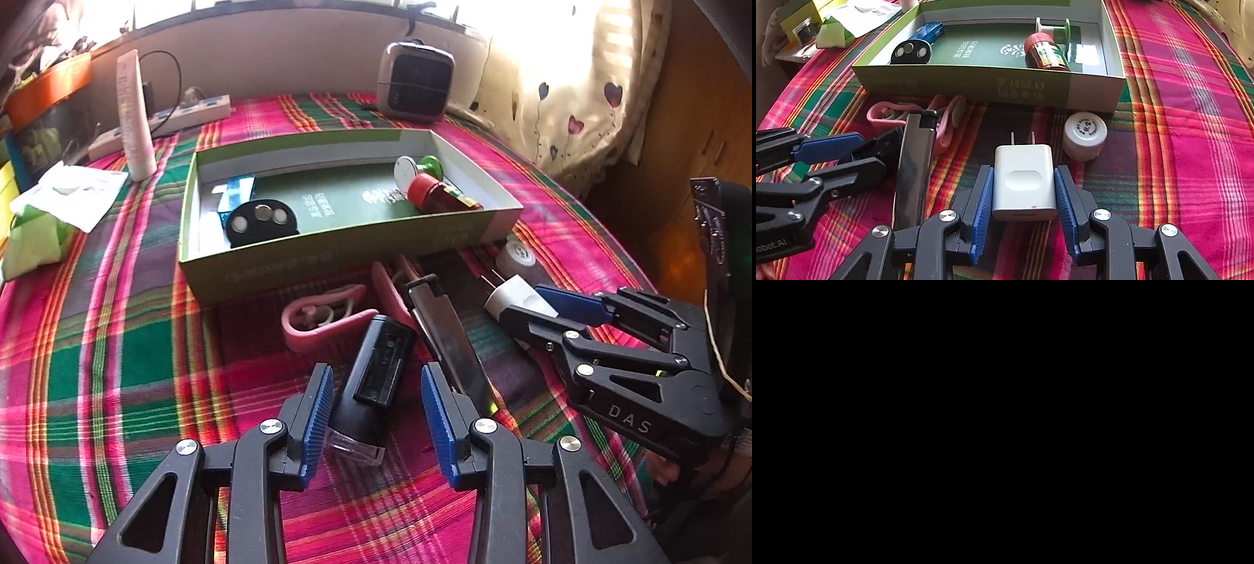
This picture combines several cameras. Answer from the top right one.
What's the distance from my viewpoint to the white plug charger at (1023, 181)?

11 centimetres

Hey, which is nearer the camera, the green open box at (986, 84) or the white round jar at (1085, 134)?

the white round jar

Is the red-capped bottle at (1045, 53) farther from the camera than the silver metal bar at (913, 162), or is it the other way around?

the red-capped bottle

